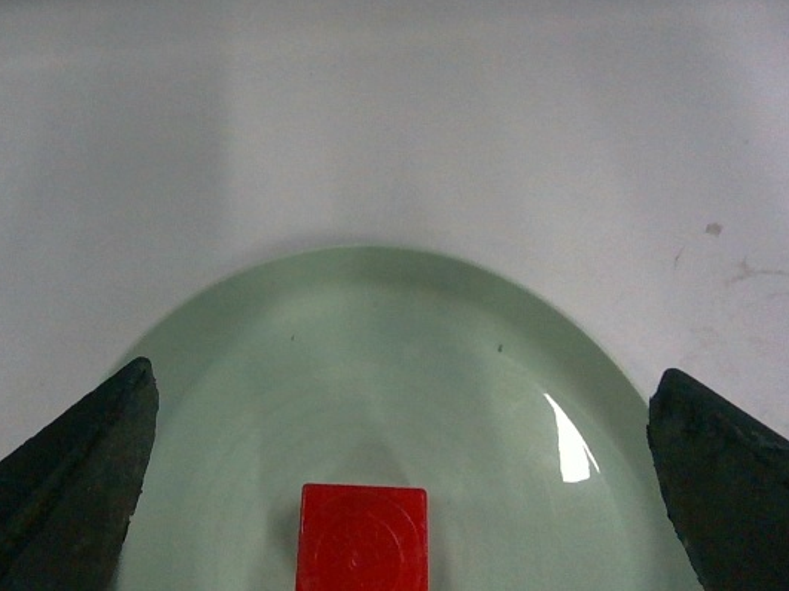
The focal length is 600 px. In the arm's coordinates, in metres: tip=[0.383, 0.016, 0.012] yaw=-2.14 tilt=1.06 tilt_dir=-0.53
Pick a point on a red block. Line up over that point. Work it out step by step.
Red block: at (363, 535)
Spot straight below the gripper: (397, 475)
Offset right in the image: about -0.009 m
Offset up in the image: about -0.018 m
Image right, in the arm's axes = (cos(yaw), sin(yaw)) = (cos(-2.14), sin(-2.14)) = (-0.539, -0.842)
Image up, in the arm's axes = (-sin(yaw), cos(yaw)) = (0.842, -0.539)
Move = offset right * image right + offset up * image up = -0.009 * (-0.539, -0.842) + (-0.018) * (0.842, -0.539) = (-0.010, 0.017) m
Goal = tip + move = (0.383, 0.016) + (-0.010, 0.017) = (0.373, 0.033) m
Distance to move = sqrt((-0.010)^2 + 0.017^2) = 0.01972 m
Lined up already (within 0.02 m)? 0.01972 < 0.02, so yes
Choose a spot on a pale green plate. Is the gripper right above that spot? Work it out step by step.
Pale green plate: at (354, 309)
Spot straight below the gripper: (397, 475)
Offset right in the image: about -0.013 m
Offset up in the image: about 0.054 m
Image right, in the arm's axes = (cos(yaw), sin(yaw)) = (cos(-2.14), sin(-2.14)) = (-0.539, -0.842)
Image up, in the arm's axes = (-sin(yaw), cos(yaw)) = (0.842, -0.539)
Move = offset right * image right + offset up * image up = -0.013 * (-0.539, -0.842) + 0.054 * (0.842, -0.539) = (0.052, -0.018) m
Goal = tip + move = (0.383, 0.016) + (0.052, -0.018) = (0.435, -0.002) m
Distance to move = sqrt(0.052^2 + (-0.018)^2) = 0.055 m
Lined up (within 0.02 m)? 0.055 >= 0.02, so no
